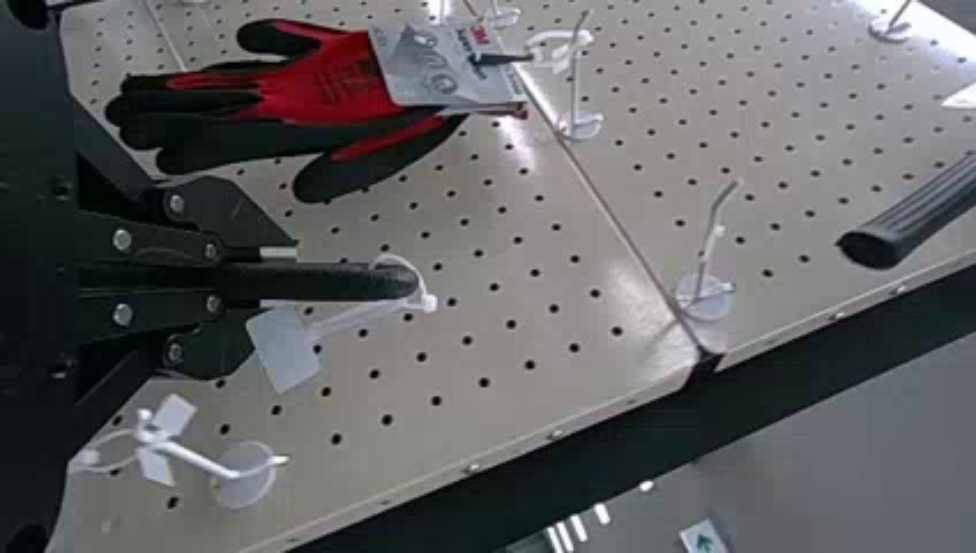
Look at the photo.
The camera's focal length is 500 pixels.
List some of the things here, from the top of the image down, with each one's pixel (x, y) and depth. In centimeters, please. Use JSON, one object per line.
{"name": "white plastic hook stand", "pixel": [889, 31], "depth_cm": 45.5}
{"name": "red black work glove", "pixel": [330, 97], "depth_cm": 28.0}
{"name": "white plastic hook stand", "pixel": [703, 296], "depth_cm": 31.2}

